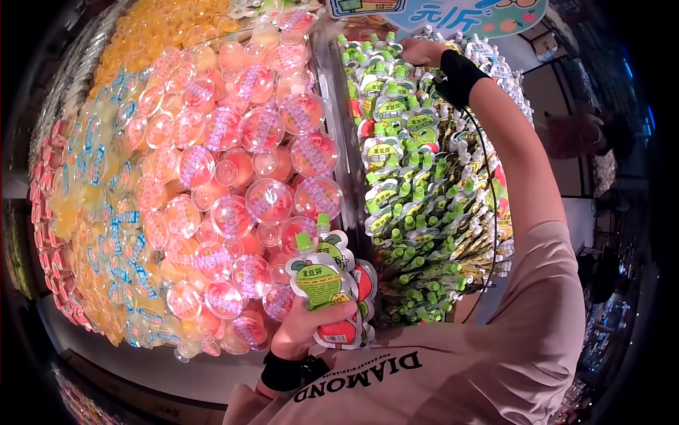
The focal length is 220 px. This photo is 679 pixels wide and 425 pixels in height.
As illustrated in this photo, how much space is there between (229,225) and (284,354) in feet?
0.732

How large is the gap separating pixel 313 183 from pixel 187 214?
0.226 metres

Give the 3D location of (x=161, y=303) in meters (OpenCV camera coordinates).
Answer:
(-0.385, 0.205, 0.345)

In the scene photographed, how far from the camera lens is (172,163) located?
0.288m

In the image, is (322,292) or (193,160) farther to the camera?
(193,160)

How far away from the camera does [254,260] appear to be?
0.343 m

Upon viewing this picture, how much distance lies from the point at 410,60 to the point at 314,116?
242 mm

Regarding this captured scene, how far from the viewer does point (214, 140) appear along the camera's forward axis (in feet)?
0.992

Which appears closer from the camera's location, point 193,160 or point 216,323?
point 193,160

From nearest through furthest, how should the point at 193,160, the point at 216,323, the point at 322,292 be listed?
the point at 322,292
the point at 193,160
the point at 216,323

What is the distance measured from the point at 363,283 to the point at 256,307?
11.83 inches

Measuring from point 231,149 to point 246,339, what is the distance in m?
0.376

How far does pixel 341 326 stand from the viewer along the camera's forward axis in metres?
0.248

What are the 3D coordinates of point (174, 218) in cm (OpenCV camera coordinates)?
(-27.8, 1.0, 30.9)

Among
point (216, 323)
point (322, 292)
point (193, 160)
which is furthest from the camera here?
point (216, 323)

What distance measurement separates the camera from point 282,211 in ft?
1.083

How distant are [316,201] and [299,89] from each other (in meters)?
0.198

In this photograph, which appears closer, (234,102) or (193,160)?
(193,160)

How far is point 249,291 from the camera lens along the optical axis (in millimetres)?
334

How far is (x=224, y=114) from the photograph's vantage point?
0.974ft

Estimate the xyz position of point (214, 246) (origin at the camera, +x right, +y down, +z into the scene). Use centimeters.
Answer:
(-20.2, 5.8, 32.9)

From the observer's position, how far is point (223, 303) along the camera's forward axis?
12.80 inches

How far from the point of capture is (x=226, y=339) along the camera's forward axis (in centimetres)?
37.4
